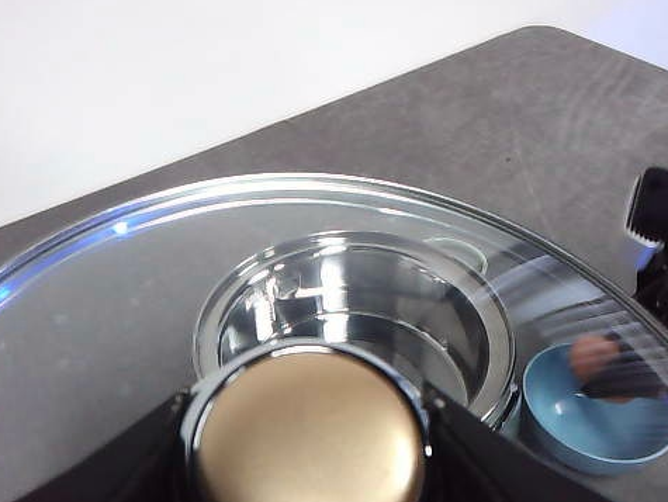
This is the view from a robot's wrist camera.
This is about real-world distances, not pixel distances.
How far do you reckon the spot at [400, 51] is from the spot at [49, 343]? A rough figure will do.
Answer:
approximately 98 cm
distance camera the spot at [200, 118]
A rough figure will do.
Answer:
approximately 93 cm
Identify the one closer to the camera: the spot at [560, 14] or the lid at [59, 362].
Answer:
the lid at [59, 362]
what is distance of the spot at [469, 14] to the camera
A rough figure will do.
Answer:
approximately 112 cm
